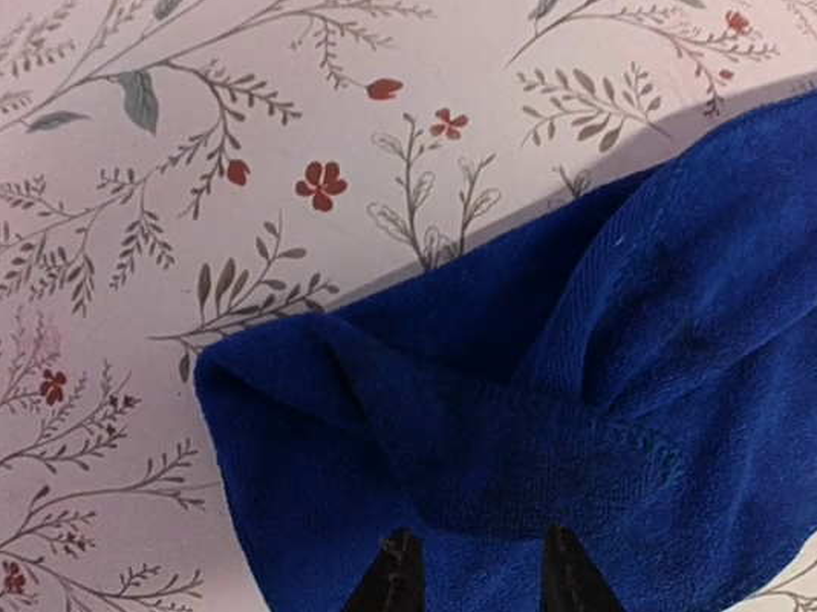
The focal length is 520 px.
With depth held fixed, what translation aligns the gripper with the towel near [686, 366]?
0.058 meters to the right / 0.005 meters up

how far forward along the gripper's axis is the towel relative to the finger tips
0.056 meters

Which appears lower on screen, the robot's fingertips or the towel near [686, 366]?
the robot's fingertips

